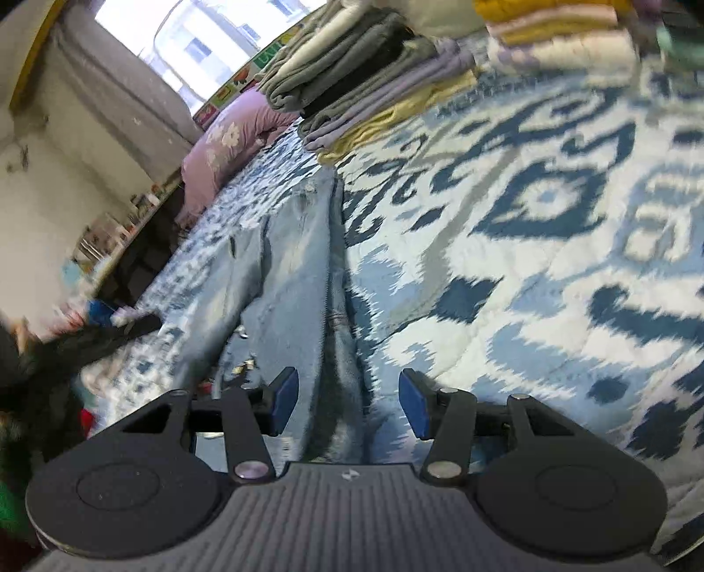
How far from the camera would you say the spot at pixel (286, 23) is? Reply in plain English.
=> As far as I can tell, the spot at pixel (286, 23) is 1260 mm from the camera.
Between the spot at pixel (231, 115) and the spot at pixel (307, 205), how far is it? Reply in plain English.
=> Taking depth into account, the spot at pixel (307, 205) and the spot at pixel (231, 115) are 1113 mm apart.
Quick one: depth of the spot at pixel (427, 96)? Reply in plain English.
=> The distance from the camera to the spot at pixel (427, 96) comes out to 382 mm.
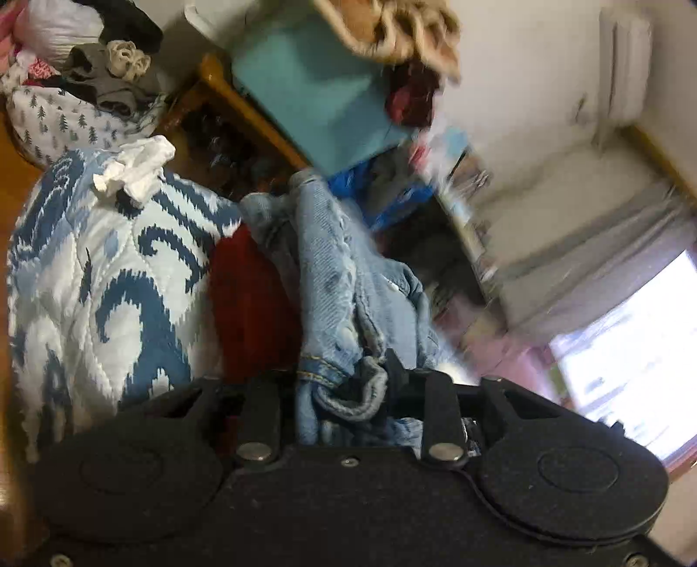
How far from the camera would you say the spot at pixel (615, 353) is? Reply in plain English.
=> As far as I can tell, the spot at pixel (615, 353) is 1354 mm from the camera.
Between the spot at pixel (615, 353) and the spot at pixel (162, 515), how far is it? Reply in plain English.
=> Taking depth into account, the spot at pixel (162, 515) and the spot at pixel (615, 353) are 2059 mm apart.
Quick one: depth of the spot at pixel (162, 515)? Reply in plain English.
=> The distance from the camera to the spot at pixel (162, 515) comes out to 37 mm.
